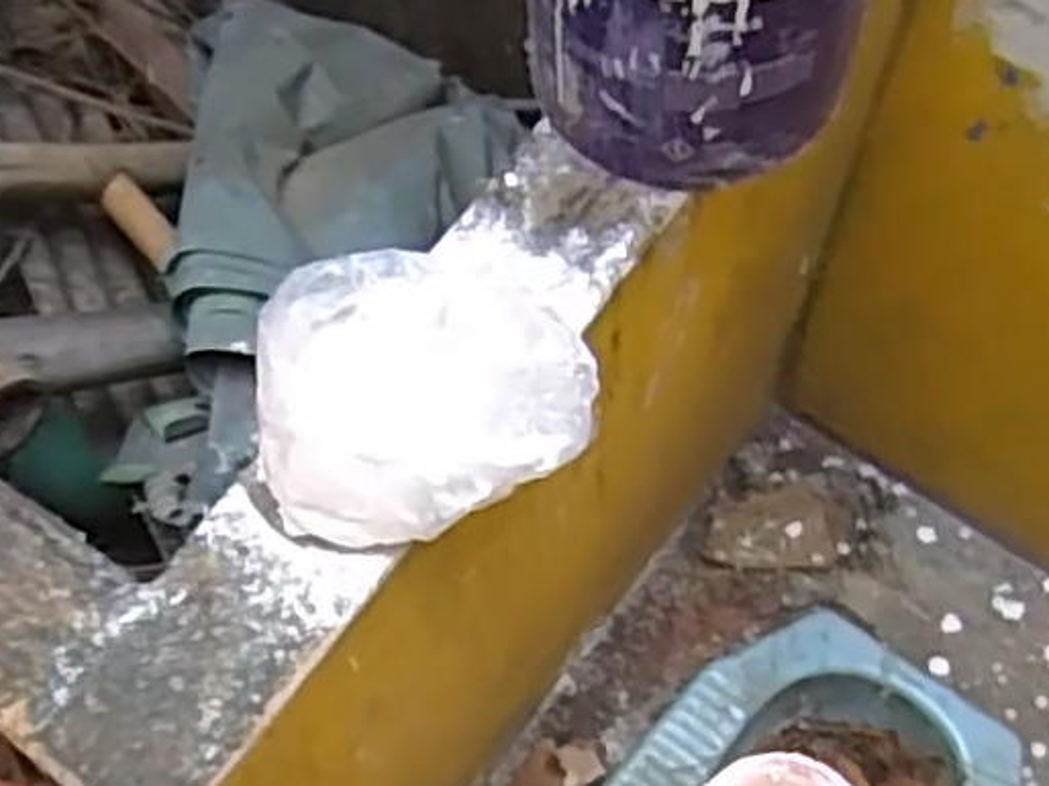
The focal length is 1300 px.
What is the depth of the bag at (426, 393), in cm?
61.5
